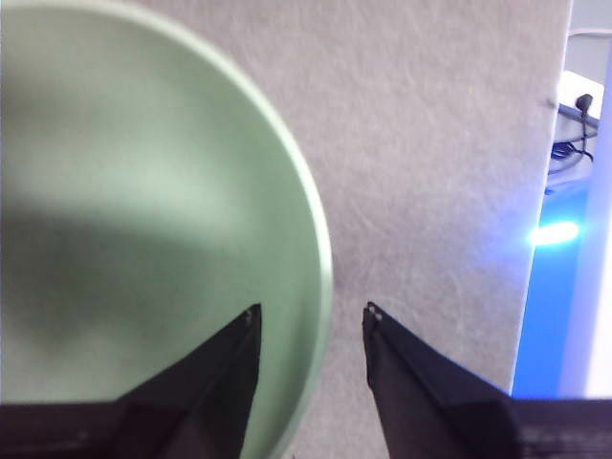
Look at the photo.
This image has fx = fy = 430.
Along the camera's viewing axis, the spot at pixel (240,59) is 23.8 cm out.
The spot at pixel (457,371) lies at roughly 9.0 cm from the camera.
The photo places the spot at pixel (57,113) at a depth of 16.1 cm.
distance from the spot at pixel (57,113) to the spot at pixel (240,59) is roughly 10.7 cm
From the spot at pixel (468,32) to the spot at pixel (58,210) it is 23.3 cm.
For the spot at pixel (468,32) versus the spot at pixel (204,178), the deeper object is the spot at pixel (468,32).
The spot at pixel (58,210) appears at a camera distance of 18.7 cm.
